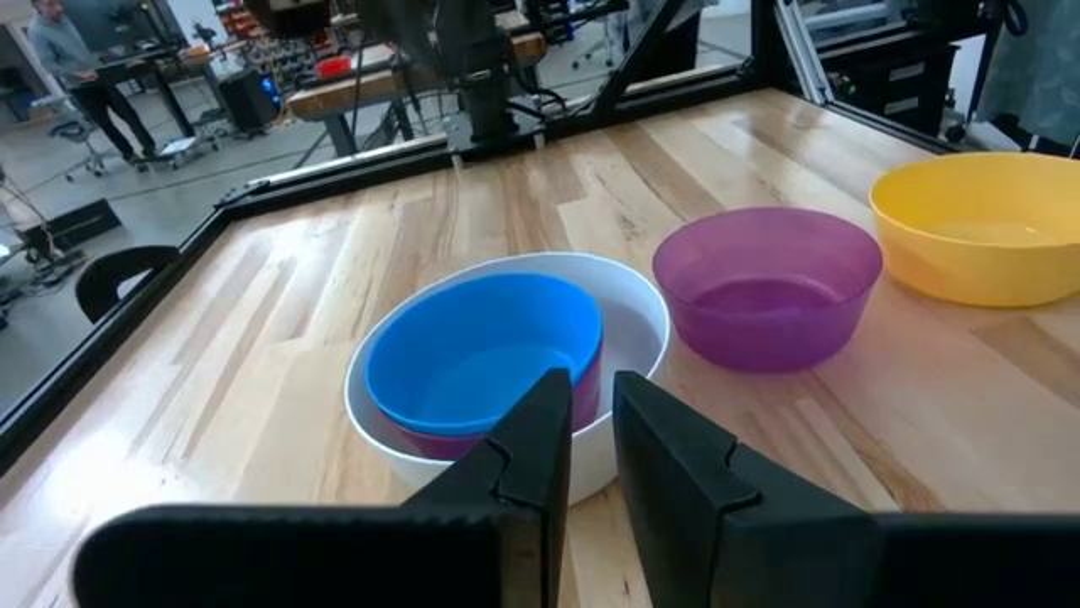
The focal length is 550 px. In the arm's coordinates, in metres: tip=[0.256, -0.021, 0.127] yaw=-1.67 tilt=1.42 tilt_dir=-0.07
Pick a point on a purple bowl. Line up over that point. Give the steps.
Purple bowl: at (766, 272)
Where the gripper would land: below the picture
Gap right in the picture: about 0.120 m
Gap up in the picture: about 0.249 m
Picture right, in the arm's axes = (cos(yaw), sin(yaw)) = (cos(-1.67), sin(-1.67)) = (-0.099, -0.995)
Picture up, in the arm's axes = (-sin(yaw), cos(yaw)) = (0.995, -0.099)
Move = gap right * picture right + gap up * picture up = 0.120 * (-0.099, -0.995) + 0.249 * (0.995, -0.099) = (0.236, -0.144) m
Goal = tip + move = (0.256, -0.021) + (0.236, -0.144) = (0.492, -0.165) m
Length of the move = sqrt(0.236^2 + (-0.144)^2) = 0.276 m
Already lined up (within 0.02 m)? 0.276 >= 0.02, so no
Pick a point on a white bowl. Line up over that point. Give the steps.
White bowl: at (625, 293)
Where the gripper would land: below the picture
Gap right in the picture: about 0.020 m
Gap up in the picture: about 0.186 m
Picture right, in the arm's axes = (cos(yaw), sin(yaw)) = (cos(-1.67), sin(-1.67)) = (-0.099, -0.995)
Picture up, in the arm's axes = (-sin(yaw), cos(yaw)) = (0.995, -0.099)
Move = gap right * picture right + gap up * picture up = 0.020 * (-0.099, -0.995) + 0.186 * (0.995, -0.099) = (0.183, -0.038) m
Goal = tip + move = (0.256, -0.021) + (0.183, -0.038) = (0.439, -0.059) m
Length of the move = sqrt(0.183^2 + (-0.038)^2) = 0.187 m
Already lined up (within 0.02 m)? 0.187 >= 0.02, so no
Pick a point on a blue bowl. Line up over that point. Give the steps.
Blue bowl: at (469, 345)
Where the gripper would land: below the picture
Gap right in the picture: about -0.078 m
Gap up in the picture: about 0.198 m
Picture right, in the arm's axes = (cos(yaw), sin(yaw)) = (cos(-1.67), sin(-1.67)) = (-0.099, -0.995)
Picture up, in the arm's axes = (-sin(yaw), cos(yaw)) = (0.995, -0.099)
Move = gap right * picture right + gap up * picture up = -0.078 * (-0.099, -0.995) + 0.198 * (0.995, -0.099) = (0.205, 0.058) m
Goal = tip + move = (0.256, -0.021) + (0.205, 0.058) = (0.461, 0.037) m
Length of the move = sqrt(0.205^2 + 0.058^2) = 0.213 m
Already lined up (within 0.02 m)? 0.213 >= 0.02, so no
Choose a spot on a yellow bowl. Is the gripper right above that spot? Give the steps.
Yellow bowl: at (976, 211)
Where the gripper would land: below the picture
Gap right in the picture: about 0.286 m
Gap up in the picture: about 0.294 m
Picture right, in the arm's axes = (cos(yaw), sin(yaw)) = (cos(-1.67), sin(-1.67)) = (-0.099, -0.995)
Picture up, in the arm's axes = (-sin(yaw), cos(yaw)) = (0.995, -0.099)
Move = gap right * picture right + gap up * picture up = 0.286 * (-0.099, -0.995) + 0.294 * (0.995, -0.099) = (0.264, -0.314) m
Goal = tip + move = (0.256, -0.021) + (0.264, -0.314) = (0.520, -0.335) m
Length of the move = sqrt(0.264^2 + (-0.314)^2) = 0.410 m
Lined up (within 0.02 m)? 0.410 >= 0.02, so no
